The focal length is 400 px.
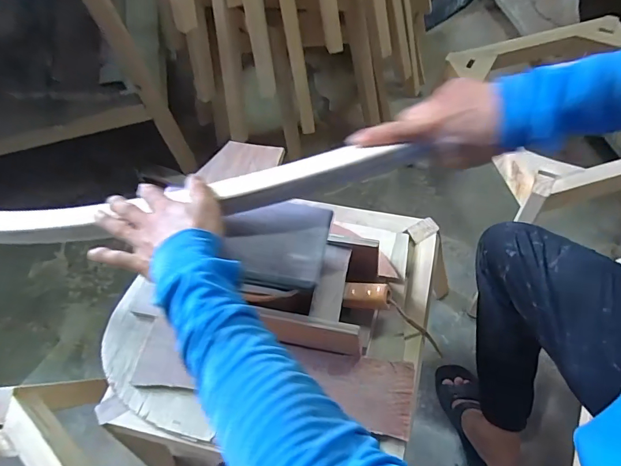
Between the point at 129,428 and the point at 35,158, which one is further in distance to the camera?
the point at 35,158

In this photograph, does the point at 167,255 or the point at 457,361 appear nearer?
the point at 167,255

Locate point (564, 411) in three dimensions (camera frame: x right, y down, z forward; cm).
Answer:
(55.9, 39.4, 80.6)

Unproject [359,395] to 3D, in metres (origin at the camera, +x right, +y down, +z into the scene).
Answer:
(0.070, 0.228, 0.539)

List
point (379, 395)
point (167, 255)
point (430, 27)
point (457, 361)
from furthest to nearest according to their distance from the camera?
point (430, 27)
point (457, 361)
point (379, 395)
point (167, 255)

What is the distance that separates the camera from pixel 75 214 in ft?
1.701

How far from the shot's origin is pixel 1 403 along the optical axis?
25.91 inches

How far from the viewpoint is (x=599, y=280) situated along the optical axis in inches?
19.93

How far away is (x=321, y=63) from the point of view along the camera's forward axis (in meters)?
1.643

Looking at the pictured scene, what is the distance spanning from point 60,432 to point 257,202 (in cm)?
50.7

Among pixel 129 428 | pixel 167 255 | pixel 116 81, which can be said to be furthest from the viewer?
pixel 116 81

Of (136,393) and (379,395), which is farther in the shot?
(136,393)

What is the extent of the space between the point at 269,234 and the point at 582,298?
41.8 centimetres

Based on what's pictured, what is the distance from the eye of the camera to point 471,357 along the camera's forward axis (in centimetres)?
91.9

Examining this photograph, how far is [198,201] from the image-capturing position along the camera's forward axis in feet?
1.383

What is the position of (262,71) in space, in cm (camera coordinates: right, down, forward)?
(-11.5, -40.2, 105.5)

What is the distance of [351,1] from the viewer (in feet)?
3.235

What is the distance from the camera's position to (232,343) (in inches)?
11.87

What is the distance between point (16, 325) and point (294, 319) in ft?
3.483

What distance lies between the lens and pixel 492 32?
169.2 centimetres

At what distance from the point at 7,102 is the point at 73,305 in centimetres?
53.9

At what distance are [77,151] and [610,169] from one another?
5.060 ft

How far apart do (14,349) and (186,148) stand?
0.730 meters
